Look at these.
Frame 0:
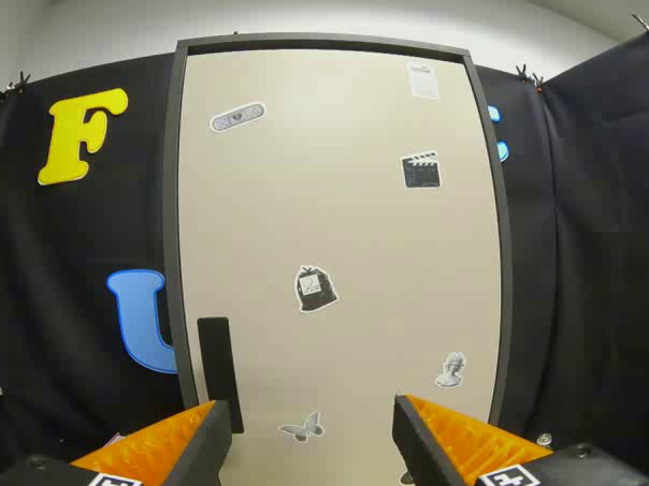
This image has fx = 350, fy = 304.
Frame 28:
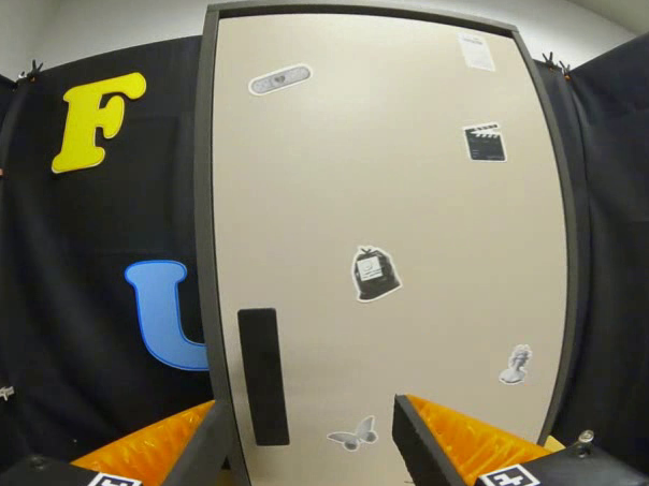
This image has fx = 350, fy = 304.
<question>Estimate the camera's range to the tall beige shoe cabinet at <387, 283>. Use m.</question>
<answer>~0.309 meters</answer>
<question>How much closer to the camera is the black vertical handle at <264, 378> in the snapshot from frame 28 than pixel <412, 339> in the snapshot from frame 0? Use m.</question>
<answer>0.064 meters</answer>
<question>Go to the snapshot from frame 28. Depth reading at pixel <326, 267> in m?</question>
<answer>~0.308 meters</answer>
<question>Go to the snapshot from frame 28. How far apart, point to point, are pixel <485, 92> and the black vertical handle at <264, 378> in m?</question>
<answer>~0.406 meters</answer>
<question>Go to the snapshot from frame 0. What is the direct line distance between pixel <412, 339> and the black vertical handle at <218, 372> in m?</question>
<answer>~0.214 meters</answer>
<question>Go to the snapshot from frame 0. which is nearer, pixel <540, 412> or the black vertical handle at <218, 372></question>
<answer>The black vertical handle at <218, 372></answer>
